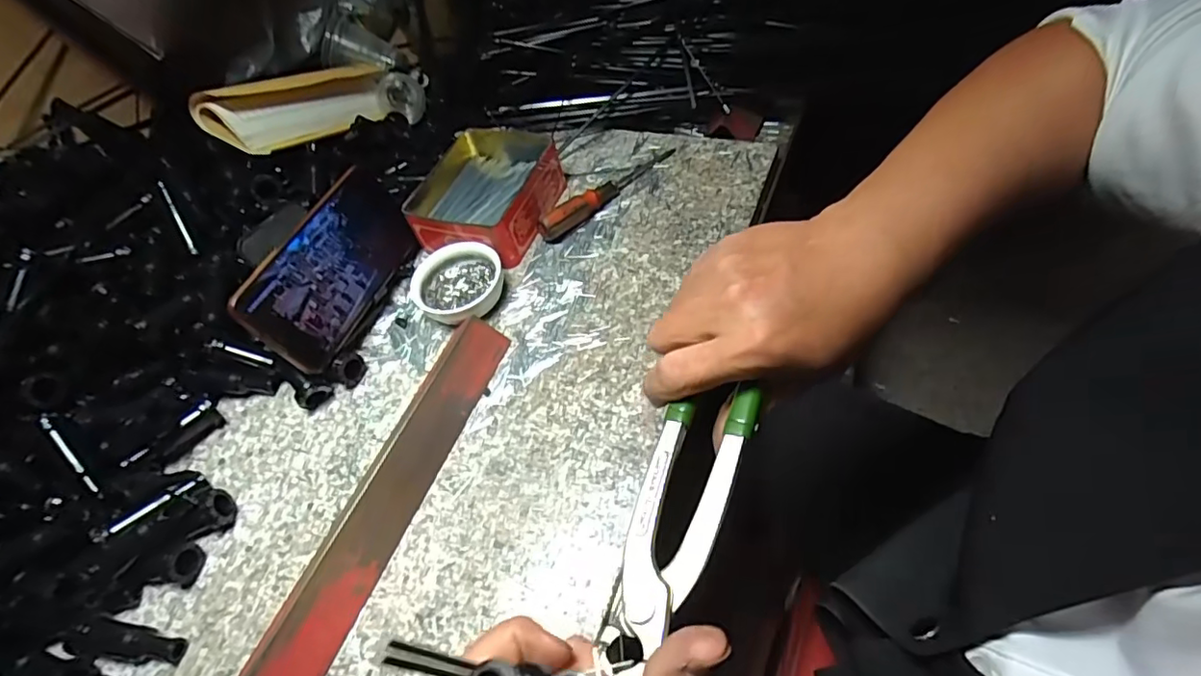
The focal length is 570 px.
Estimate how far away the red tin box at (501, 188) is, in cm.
50.5
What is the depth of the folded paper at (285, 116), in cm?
57.7
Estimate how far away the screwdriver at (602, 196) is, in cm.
50.2
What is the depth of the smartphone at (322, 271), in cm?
45.0
